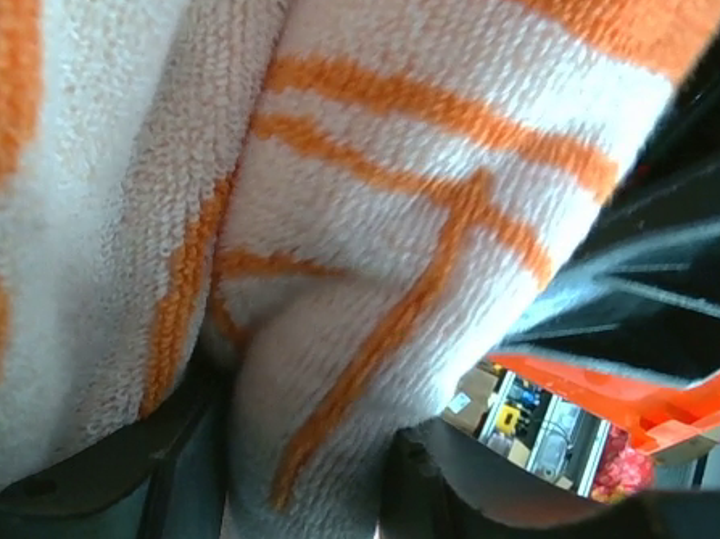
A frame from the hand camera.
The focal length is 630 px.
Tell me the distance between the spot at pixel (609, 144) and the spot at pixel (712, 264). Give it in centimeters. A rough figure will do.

6 cm

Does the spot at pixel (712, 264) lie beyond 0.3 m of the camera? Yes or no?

no

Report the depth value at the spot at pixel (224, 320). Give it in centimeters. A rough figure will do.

11 cm

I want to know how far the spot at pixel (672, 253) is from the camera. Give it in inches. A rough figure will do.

5 in

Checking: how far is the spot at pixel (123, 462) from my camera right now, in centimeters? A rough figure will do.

8 cm

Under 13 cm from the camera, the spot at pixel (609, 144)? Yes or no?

yes

